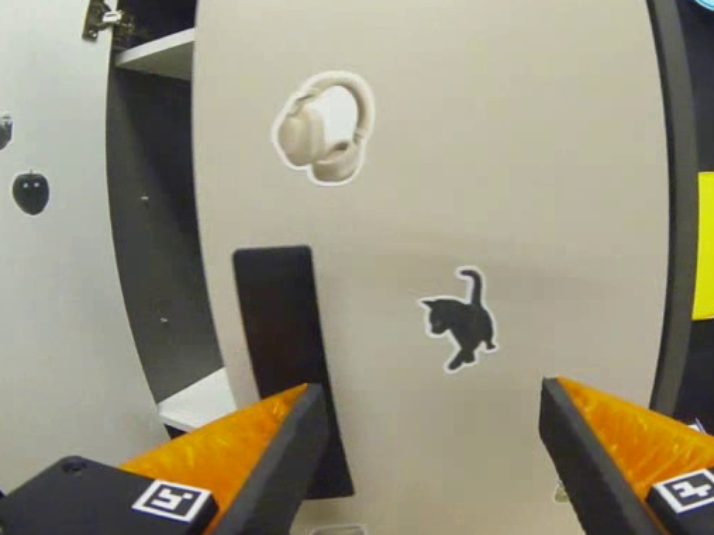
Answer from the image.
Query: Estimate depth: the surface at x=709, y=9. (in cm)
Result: 46.9 cm
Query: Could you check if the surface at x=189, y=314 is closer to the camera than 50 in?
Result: yes
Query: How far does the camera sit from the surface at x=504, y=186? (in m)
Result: 0.222 m
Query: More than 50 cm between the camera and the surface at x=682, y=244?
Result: no
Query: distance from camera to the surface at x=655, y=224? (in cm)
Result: 21.3 cm
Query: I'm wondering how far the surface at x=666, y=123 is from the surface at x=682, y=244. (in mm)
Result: 83 mm
